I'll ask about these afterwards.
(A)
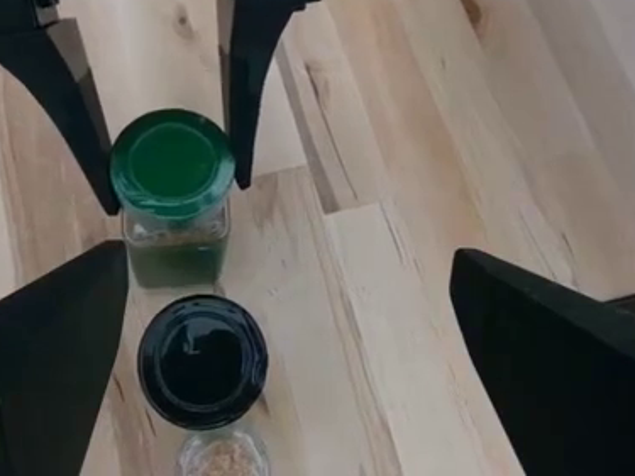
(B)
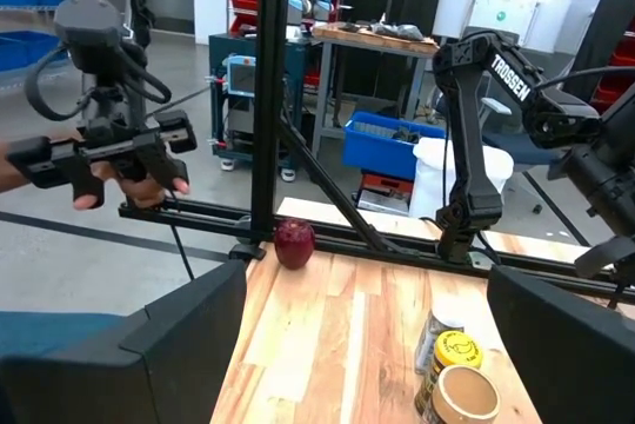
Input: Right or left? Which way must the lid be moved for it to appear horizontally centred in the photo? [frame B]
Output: left
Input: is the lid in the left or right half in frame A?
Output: left
